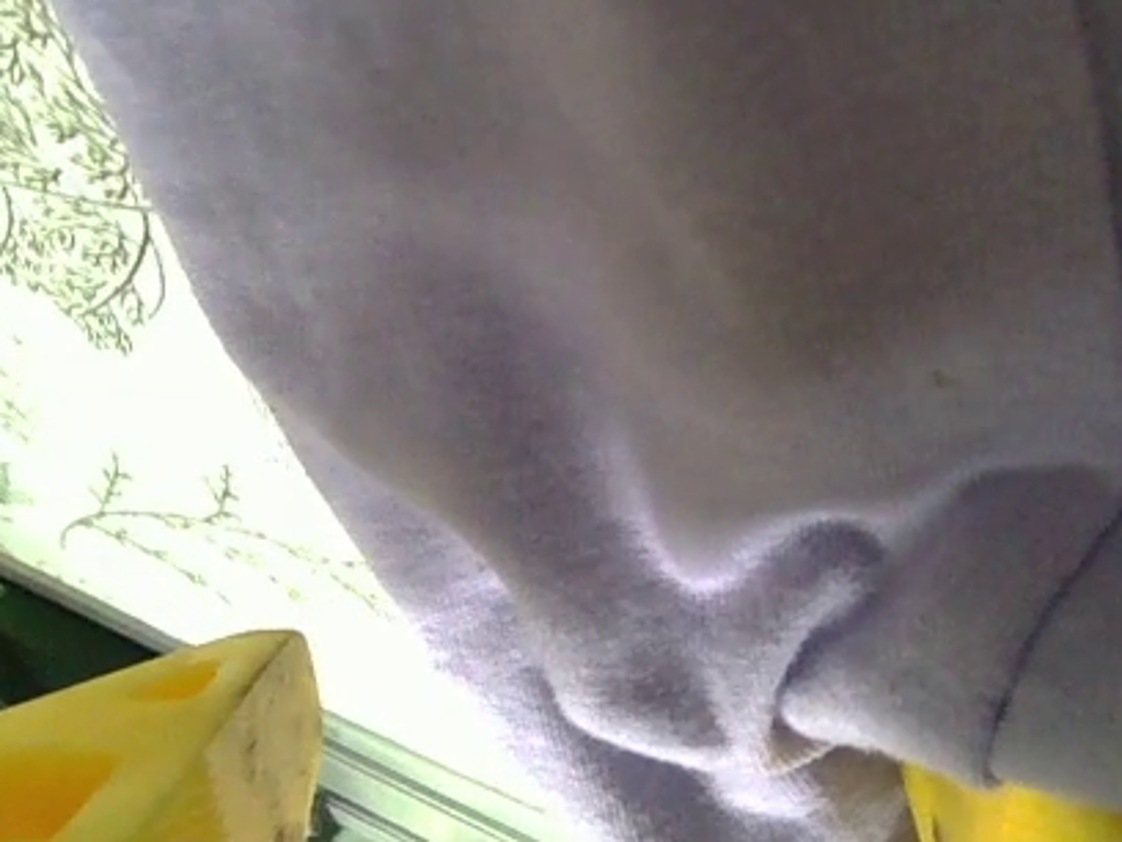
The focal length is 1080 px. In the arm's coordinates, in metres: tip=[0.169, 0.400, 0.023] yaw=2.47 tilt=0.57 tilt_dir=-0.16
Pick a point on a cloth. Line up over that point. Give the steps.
Cloth: at (798, 114)
Going straight down, the gripper lands at: (615, 672)
Gap right in the picture ~ 0.008 m
Gap up in the picture ~ 0.056 m
Picture right, in the arm's axes = (cos(yaw), sin(yaw)) = (cos(2.47), sin(2.47)) = (-0.783, 0.622)
Picture up, in the arm's axes = (-sin(yaw), cos(yaw)) = (-0.622, -0.783)
Move = gap right * picture right + gap up * picture up = 0.008 * (-0.783, 0.622) + 0.056 * (-0.622, -0.783) = (-0.041, -0.039) m
Goal = tip + move = (0.169, 0.400) + (-0.041, -0.039) = (0.128, 0.361) m
Distance to move = sqrt((-0.041)**2 + (-0.039)**2) = 0.057 m
Already lined up (within 0.02 m)? 0.057 >= 0.02, so no
